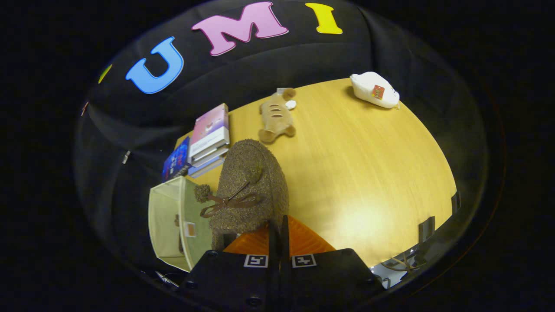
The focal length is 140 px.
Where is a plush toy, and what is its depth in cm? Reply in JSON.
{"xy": [276, 116], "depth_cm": 42.0}
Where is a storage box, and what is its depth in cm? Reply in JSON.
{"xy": [171, 225], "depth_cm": 31.5}
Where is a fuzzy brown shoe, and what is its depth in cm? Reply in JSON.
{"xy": [249, 190], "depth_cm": 13.3}
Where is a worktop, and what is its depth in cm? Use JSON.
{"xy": [360, 173], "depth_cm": 31.8}
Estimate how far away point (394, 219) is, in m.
0.229
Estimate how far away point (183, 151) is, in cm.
47.9
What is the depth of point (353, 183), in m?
0.313
